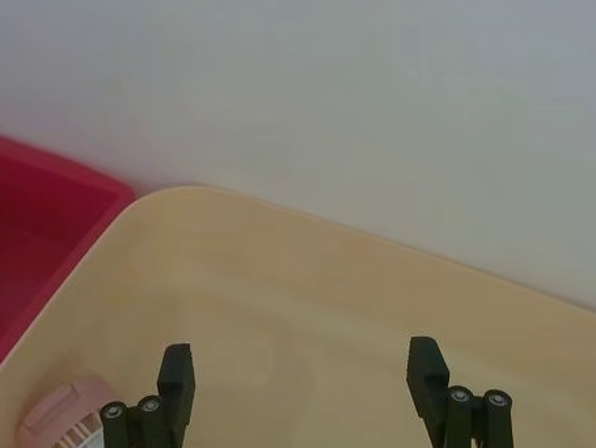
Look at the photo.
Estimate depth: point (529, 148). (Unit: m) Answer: ~0.252 m
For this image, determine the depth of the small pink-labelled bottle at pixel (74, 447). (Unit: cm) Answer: ~21.7 cm
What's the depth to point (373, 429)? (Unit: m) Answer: ~0.307 m
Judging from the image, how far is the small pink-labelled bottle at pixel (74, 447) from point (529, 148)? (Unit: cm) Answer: ~25.1 cm
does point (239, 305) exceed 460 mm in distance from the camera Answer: No
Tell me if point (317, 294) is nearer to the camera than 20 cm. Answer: No
